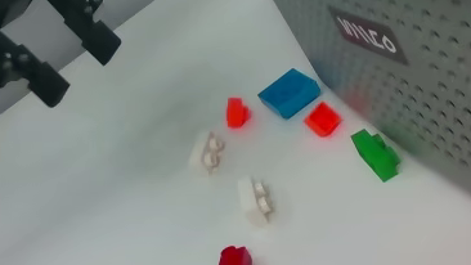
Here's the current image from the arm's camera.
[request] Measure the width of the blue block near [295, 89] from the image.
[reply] 1.3 in wide.
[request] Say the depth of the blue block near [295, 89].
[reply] Its depth is about 20.8 in.
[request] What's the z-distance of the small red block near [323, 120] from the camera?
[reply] I'd estimate 19.4 in.
